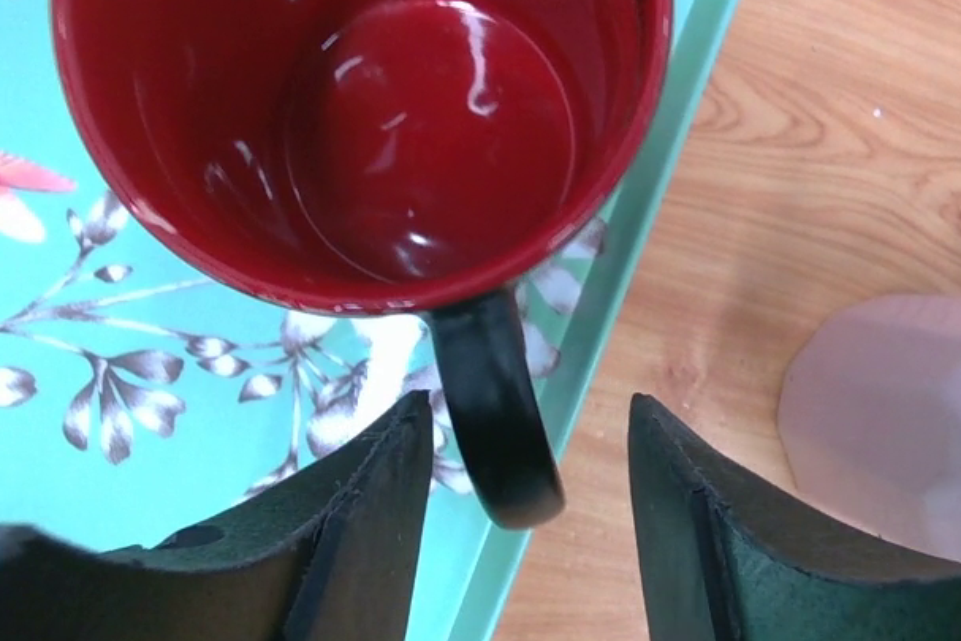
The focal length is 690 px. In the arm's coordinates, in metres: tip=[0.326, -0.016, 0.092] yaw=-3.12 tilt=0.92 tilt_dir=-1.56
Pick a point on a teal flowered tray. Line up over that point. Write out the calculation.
Teal flowered tray: at (91, 396)
Going straight down, the gripper lands at: (528, 404)
Gap right in the picture ~ -0.143 m
Gap up in the picture ~ -0.007 m
Picture right, in the arm's axes = (cos(yaw), sin(yaw)) = (cos(-3.12), sin(-3.12)) = (-1.000, -0.022)
Picture up, in the arm's axes = (-sin(yaw), cos(yaw)) = (0.022, -1.000)
Move = gap right * picture right + gap up * picture up = -0.143 * (-1.000, -0.022) + (-0.007) * (0.022, -1.000) = (0.143, 0.010) m
Goal = tip + move = (0.326, -0.016) + (0.143, 0.010) = (0.469, -0.006) m
Length of the move = sqrt(0.143**2 + 0.010**2) = 0.143 m
Already lined up (within 0.02 m)? 0.143 >= 0.02, so no
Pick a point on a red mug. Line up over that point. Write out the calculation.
Red mug: at (361, 105)
Going straight down, the gripper lands at: (528, 404)
Gap right in the picture ~ -0.045 m
Gap up in the picture ~ 0.077 m
Picture right, in the arm's axes = (cos(yaw), sin(yaw)) = (cos(-3.12), sin(-3.12)) = (-1.000, -0.022)
Picture up, in the arm's axes = (-sin(yaw), cos(yaw)) = (0.022, -1.000)
Move = gap right * picture right + gap up * picture up = -0.045 * (-1.000, -0.022) + 0.077 * (0.022, -1.000) = (0.047, -0.076) m
Goal = tip + move = (0.326, -0.016) + (0.047, -0.076) = (0.373, -0.092) m
Length of the move = sqrt(0.047**2 + (-0.076)**2) = 0.089 m
Already lined up (within 0.02 m)? 0.089 >= 0.02, so no
